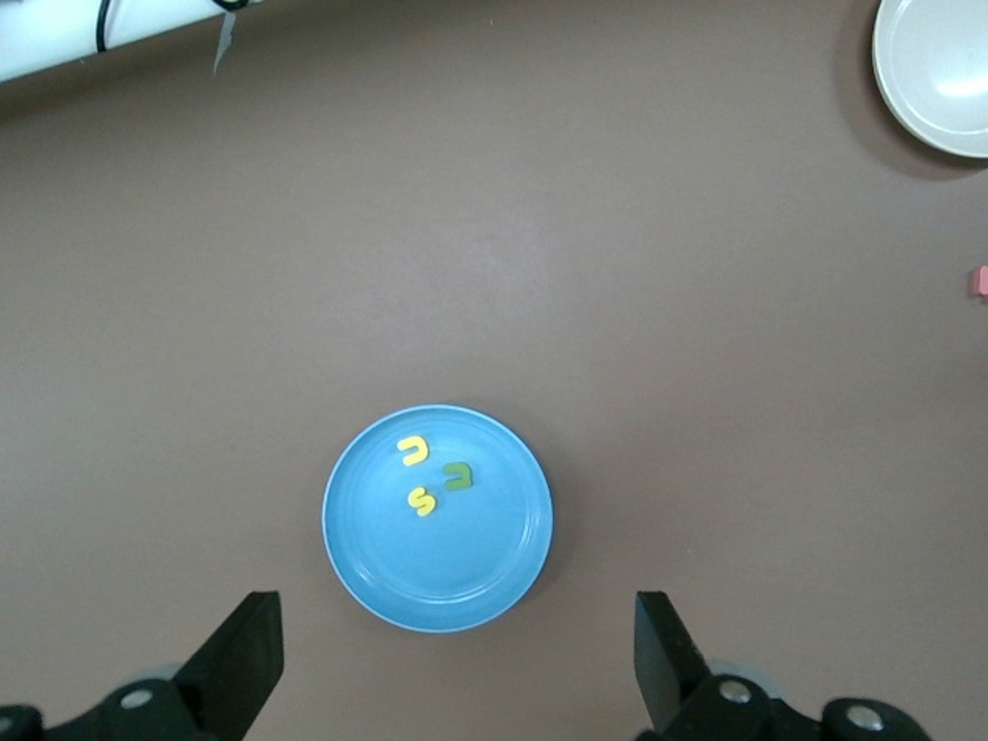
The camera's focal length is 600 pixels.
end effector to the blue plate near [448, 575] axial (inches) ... 14
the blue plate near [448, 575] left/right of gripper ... left
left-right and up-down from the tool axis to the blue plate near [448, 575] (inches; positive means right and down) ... [-1, 6]
